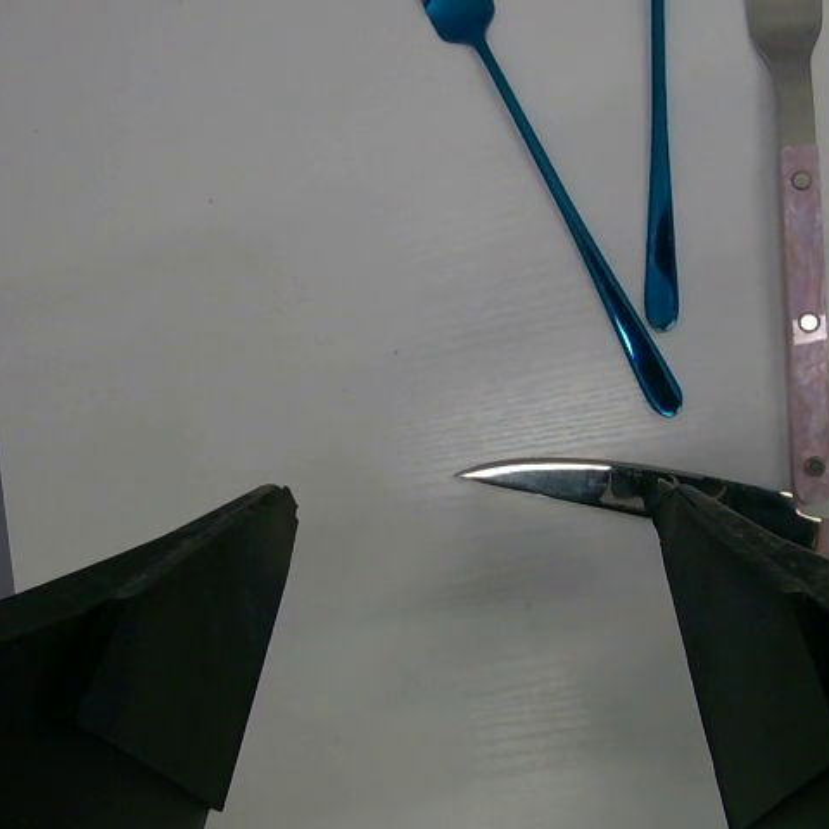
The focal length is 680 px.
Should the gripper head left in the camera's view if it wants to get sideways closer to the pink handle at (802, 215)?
No
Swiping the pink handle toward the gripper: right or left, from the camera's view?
Left
